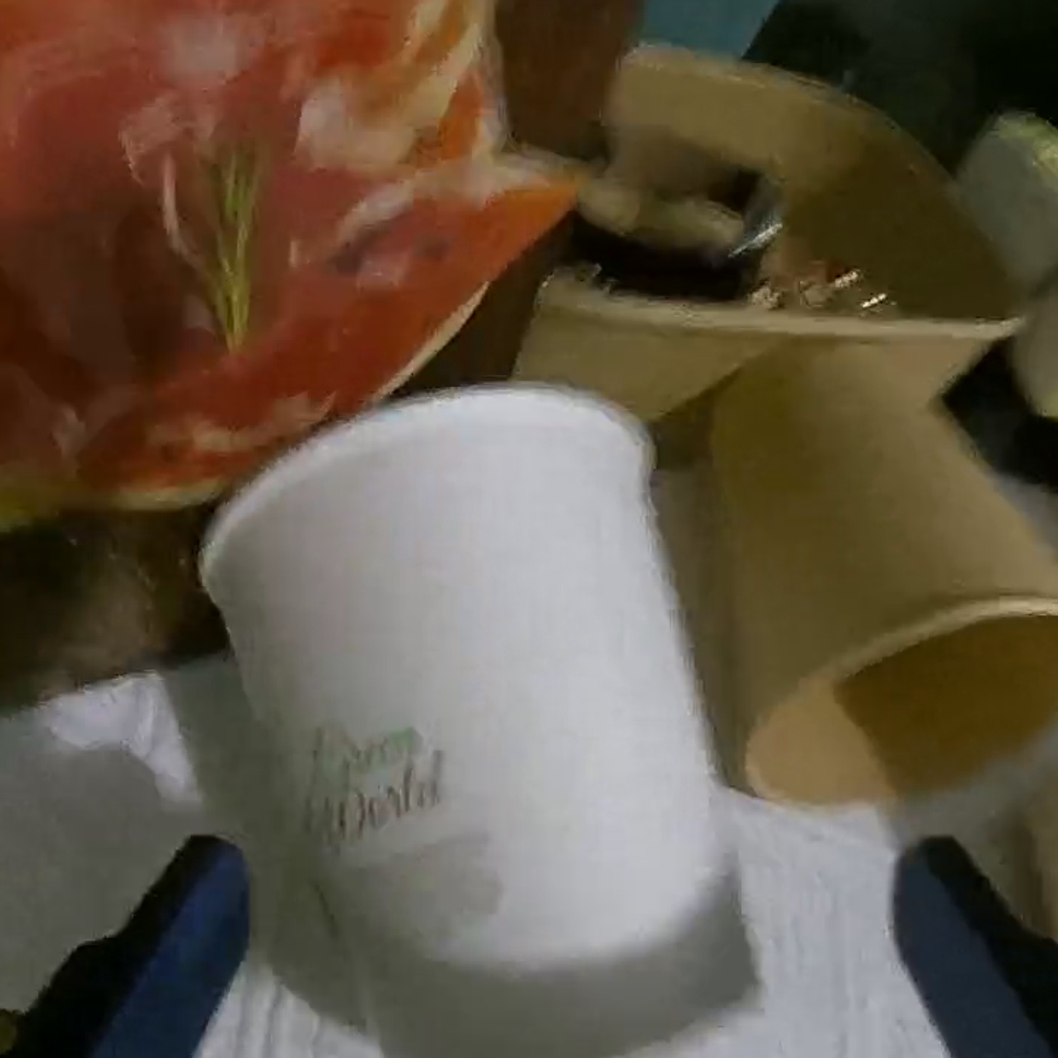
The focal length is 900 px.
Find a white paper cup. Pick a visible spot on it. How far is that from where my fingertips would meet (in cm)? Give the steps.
Where the fingertips would meet: pixel (565, 832), depth ≈ 13.1 cm
White paper cup: pixel (443, 589), depth ≈ 11.3 cm
Ahead = object depth - fingertip depth = 11.3 - 13.1 = -1.8 cm
Right of the fingertips ≈ -1.5 cm
Down from the fingertips ≈ -3.6 cm
Total distance = √(ahead² + right² + down²) = √((-1.8)² + (-1.5)² + (-3.6)²) = 4.3 cm
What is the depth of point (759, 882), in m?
0.17
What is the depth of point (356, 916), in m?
0.11
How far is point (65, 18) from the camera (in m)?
0.06
